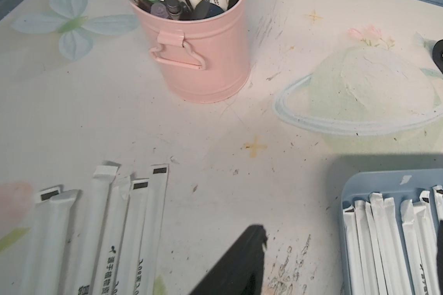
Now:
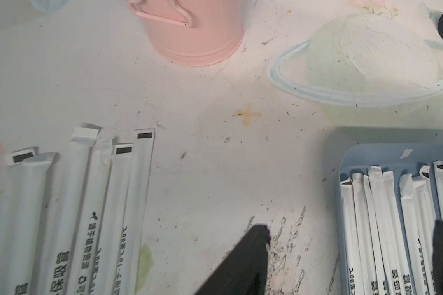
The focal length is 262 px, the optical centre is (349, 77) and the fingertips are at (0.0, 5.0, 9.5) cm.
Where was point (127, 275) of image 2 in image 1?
out of view
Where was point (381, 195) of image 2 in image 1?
[383, 222]
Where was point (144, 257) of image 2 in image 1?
[158, 289]
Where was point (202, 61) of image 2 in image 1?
[213, 98]
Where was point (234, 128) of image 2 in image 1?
[242, 161]
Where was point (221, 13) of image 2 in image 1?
[231, 55]
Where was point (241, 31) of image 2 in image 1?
[248, 68]
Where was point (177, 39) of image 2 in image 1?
[191, 79]
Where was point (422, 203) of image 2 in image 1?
[423, 228]
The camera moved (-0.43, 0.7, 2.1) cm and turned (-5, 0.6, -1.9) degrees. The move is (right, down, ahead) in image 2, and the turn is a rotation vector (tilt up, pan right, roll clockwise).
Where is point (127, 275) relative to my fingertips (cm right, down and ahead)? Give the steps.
Same point in image 1: out of view, so can't triangulate
Estimated depth ≈ 18.5 cm
Right of the camera ≈ -15.8 cm
Down from the camera ≈ 13.1 cm
Offset = (right, down, depth) − fingertips = (-15.8, 13.1, 18.5) − (0.0, 5.0, 9.5) = (-15.8, 8.1, 9.0) cm
Between the fingers? no
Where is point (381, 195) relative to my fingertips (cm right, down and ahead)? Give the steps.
Same point in image 1: (383, 222)
Lens distortion: small
Without the rotation = (383, 222) rotated by (5, -0.6, 1.9) degrees = (375, 194)
Parallax in x = 375 − 381 = -6 px, too small to triangulate
Estimated depth ≈ 25.9 cm
Right of the camera ≈ 3.2 cm
Down from the camera ≈ 10.9 cm
Offset = (right, down, depth) − fingertips = (3.2, 10.9, 25.9) − (0.0, 5.0, 9.5) = (3.2, 5.9, 16.4) cm
Between the fingers? no
